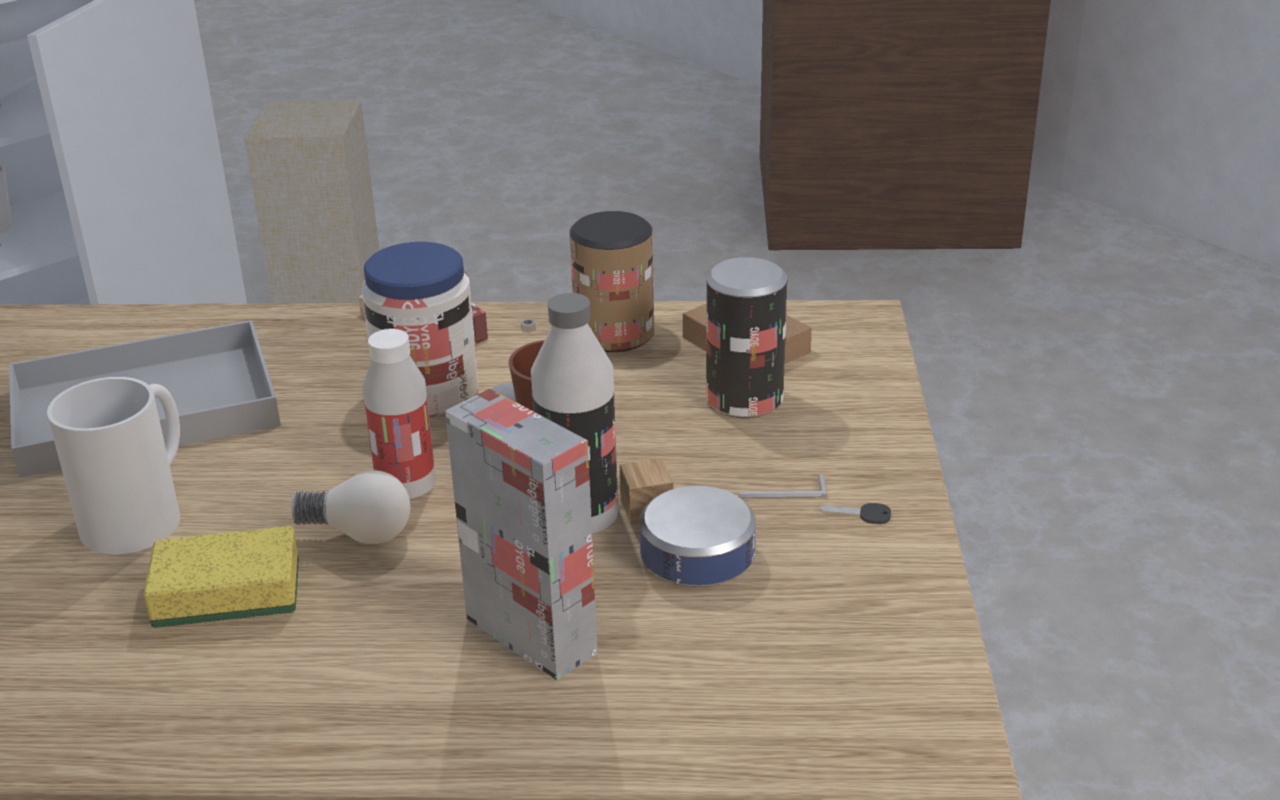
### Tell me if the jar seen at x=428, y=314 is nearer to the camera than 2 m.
yes

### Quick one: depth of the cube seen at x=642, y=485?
1.15 m

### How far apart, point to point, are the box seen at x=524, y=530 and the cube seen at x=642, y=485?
0.19 m

